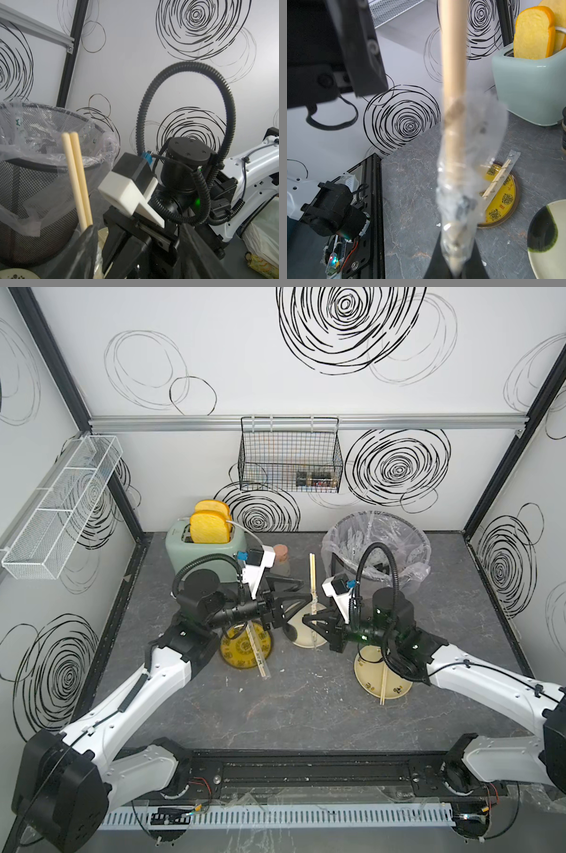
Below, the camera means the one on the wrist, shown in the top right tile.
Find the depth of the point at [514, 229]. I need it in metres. 0.260 metres.
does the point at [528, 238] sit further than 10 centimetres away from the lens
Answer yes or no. Yes.
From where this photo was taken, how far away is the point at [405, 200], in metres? 0.449 metres.
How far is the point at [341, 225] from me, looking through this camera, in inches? 15.7 inches.
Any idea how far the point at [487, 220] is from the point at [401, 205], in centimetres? 24.0 centimetres.
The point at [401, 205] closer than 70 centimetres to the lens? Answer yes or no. Yes.
